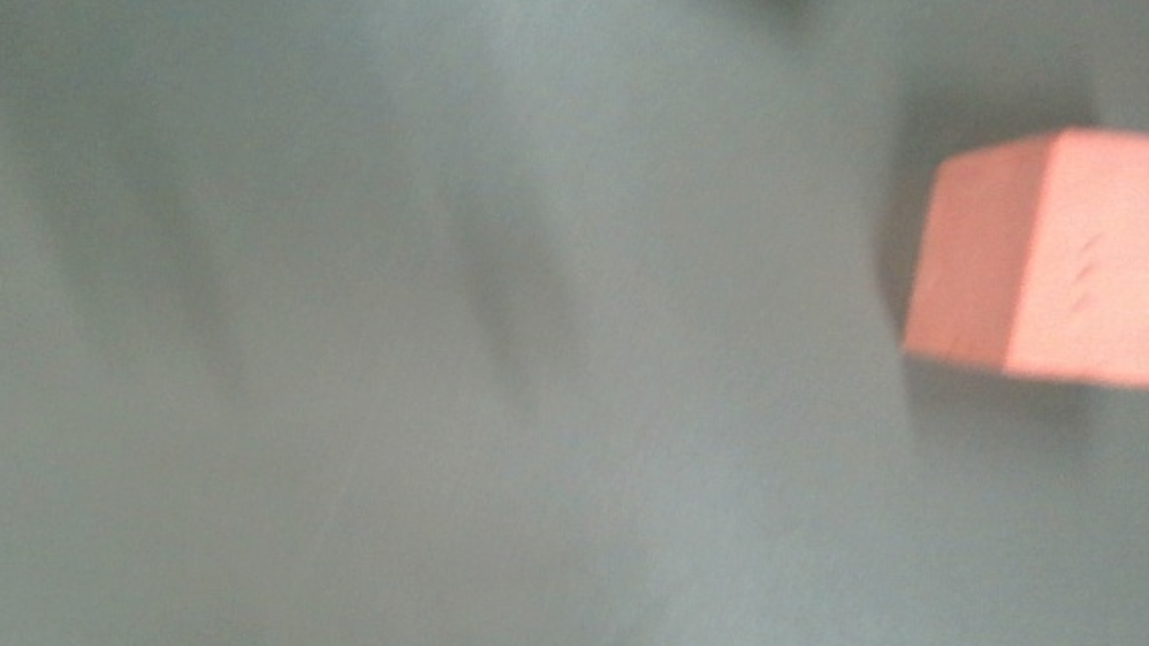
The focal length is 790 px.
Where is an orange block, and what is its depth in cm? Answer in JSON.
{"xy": [1034, 254], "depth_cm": 20.5}
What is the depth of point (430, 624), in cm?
28.6
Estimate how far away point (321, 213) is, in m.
0.262
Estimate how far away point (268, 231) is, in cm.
26.4
